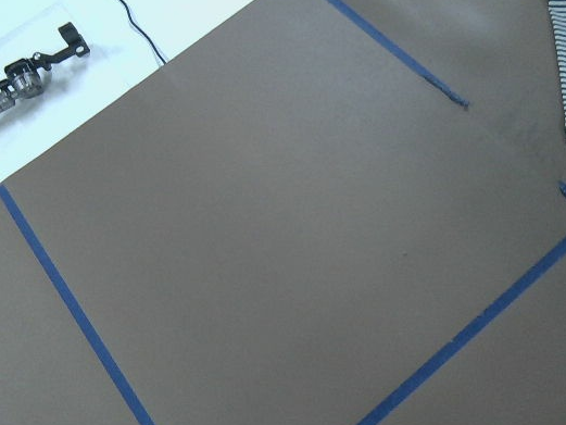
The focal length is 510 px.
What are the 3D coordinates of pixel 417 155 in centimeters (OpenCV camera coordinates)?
(12.6, -5.3, 48.4)

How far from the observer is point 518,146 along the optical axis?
0.48m

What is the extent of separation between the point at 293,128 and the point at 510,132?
20.2cm

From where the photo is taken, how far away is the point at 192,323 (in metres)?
0.44

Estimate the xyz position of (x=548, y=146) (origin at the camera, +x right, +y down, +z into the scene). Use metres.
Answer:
(0.242, -0.060, 0.475)

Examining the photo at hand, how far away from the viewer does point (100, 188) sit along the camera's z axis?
504 mm

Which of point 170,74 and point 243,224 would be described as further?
point 170,74

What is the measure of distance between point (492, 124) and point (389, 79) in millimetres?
108

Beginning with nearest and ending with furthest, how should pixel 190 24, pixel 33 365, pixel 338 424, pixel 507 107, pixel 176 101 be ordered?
pixel 338 424, pixel 33 365, pixel 507 107, pixel 176 101, pixel 190 24

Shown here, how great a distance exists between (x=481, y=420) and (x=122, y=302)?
1.038 ft

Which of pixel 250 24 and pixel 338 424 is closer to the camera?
pixel 338 424

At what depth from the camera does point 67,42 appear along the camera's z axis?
668mm

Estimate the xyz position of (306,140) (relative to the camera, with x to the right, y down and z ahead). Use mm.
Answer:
(23, -70, 503)

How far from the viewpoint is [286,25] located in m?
0.56

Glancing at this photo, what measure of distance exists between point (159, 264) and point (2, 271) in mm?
158

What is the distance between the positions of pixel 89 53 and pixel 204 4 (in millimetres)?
177

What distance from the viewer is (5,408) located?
1.394 feet

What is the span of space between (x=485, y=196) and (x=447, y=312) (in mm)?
113

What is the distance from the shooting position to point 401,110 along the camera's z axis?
0.51 m

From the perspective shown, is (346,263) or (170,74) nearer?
(346,263)

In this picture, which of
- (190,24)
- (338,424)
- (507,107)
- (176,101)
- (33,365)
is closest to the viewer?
(338,424)

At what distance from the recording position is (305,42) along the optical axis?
0.55 m

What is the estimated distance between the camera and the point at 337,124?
506 millimetres
